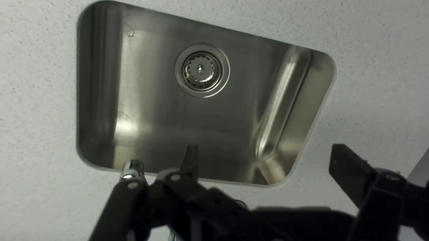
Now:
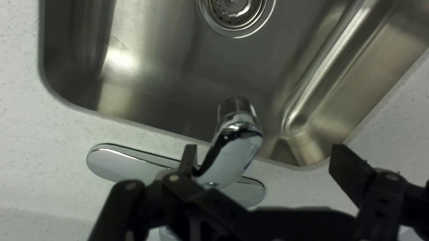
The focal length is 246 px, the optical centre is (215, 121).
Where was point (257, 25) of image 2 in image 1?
[221, 86]
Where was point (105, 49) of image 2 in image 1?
[115, 121]
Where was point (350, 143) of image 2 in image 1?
[298, 161]
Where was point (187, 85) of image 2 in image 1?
[178, 135]
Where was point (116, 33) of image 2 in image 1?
[121, 109]
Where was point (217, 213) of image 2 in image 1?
on the gripper
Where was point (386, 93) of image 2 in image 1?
[312, 123]
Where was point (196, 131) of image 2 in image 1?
hidden
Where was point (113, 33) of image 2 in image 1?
[119, 109]
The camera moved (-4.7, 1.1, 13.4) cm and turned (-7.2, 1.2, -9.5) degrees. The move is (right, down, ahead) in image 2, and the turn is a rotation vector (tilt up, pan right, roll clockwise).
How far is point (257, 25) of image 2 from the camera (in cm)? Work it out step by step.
Same point in image 1: (221, 86)
Lens distortion: small
With the camera's turn undone = (221, 86) rotated by (7.2, -1.2, 9.5) degrees = (224, 55)
Shift in x = 224 - 257 = -33 px
Pixels from centre = 224 - 215 = 9 px
Depth = (focal length * move right - pixels from centre * move ahead) / shift = (246 * (-4.7) - 9 * 13.4) / (-33) = (-1156.2 - 120.6) / (-33) = -1276.8 / (-33) = 38.7 cm
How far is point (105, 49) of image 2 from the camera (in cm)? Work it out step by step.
Same point in image 1: (115, 121)
Lens distortion: small
With the camera's turn undone = (115, 121) rotated by (7.2, -1.2, 9.5) degrees = (112, 73)
Shift in y = 73 - 49 = 24 px
Pixels from centre = 73 - 121 = -48 px
Depth = (focal length * move down - pixels from centre * move ahead) / shift = (246 * 1.1 - (-48) * 13.4) / 24 = (270.6 - (-643.2)) / 24 = 913.8 / 24 = 38.1 cm
